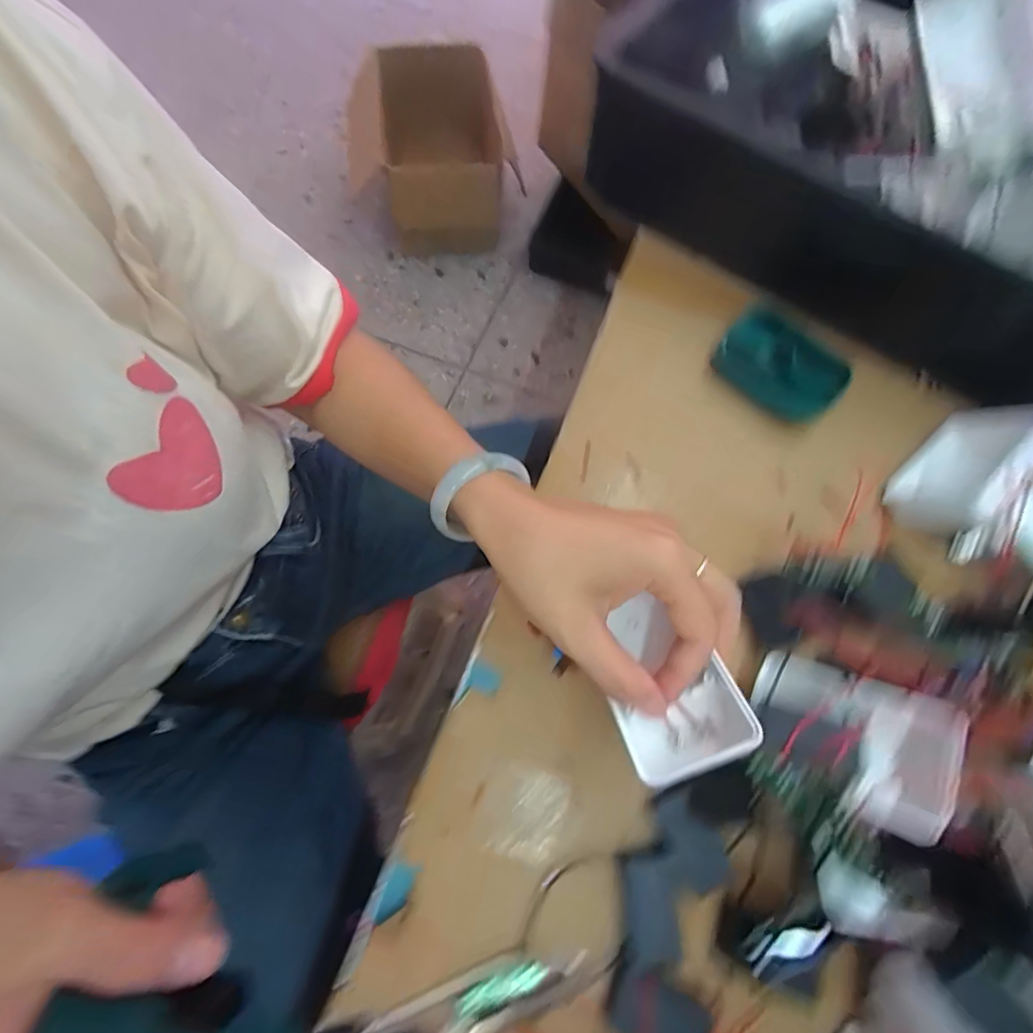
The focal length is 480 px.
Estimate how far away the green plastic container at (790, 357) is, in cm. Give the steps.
Edge pixels: (726, 328), (833, 406)
Actual span ≈ 10.2 cm
Apparent span = √((833 − 726)² + (406 − 328)²) = 132 px
Distance from the camera = focal length × actual span / apparent span = 480 × 10.2 / 132 = 37.1 cm
